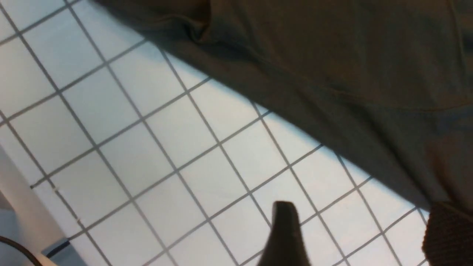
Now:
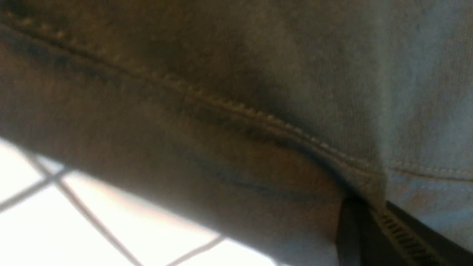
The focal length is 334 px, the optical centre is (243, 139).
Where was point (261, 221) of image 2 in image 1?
[332, 138]
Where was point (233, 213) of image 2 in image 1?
[321, 134]
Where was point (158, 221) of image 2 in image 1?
[292, 138]
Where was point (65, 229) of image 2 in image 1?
[261, 139]
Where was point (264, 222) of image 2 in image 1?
[333, 138]
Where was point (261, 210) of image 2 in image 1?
[331, 132]
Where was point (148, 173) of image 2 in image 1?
[290, 115]
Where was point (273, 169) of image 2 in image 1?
[334, 114]
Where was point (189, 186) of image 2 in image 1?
[303, 121]
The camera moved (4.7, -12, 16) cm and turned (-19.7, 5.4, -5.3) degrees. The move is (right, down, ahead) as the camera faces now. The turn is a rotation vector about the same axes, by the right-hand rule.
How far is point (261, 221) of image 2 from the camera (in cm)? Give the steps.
Match in image 1: (332, 138)
Lens distortion: small
Corrected for the turn = (332, 138) rotated by (19.7, -5.4, 5.3) degrees = (308, 27)
Parallax in y = 27 - 221 = -194 px
Pixels from centre = 27 - 139 = -112 px
Depth = (focal length * move down - pixels from centre * move ahead) / parallax = (334 * (-12) - (-112) * 16) / (-194) = (-4008 - (-1792)) / (-194) = -2216 / (-194) = 11.4 cm
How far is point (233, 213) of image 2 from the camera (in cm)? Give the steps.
Match in image 1: (321, 134)
Lens distortion: small
Corrected for the turn = (321, 134) rotated by (19.7, -5.4, 5.3) degrees = (298, 21)
Parallax in y = 21 - 213 = -192 px
Pixels from centre = 21 - 139 = -118 px
Depth = (focal length * move down - pixels from centre * move ahead) / parallax = (334 * (-12) - (-118) * 16) / (-192) = (-4008 - (-1888)) / (-192) = -2120 / (-192) = 11.0 cm
